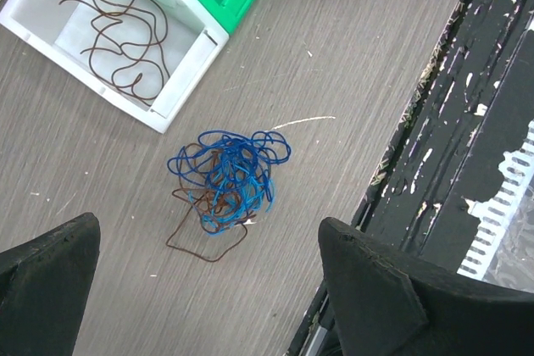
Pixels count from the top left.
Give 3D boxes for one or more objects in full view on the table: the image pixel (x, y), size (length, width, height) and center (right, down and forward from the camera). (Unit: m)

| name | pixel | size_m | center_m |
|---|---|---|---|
| blue string | [235, 169] | [0.121, 0.101, 0.044] | [-0.033, -0.009, 0.374] |

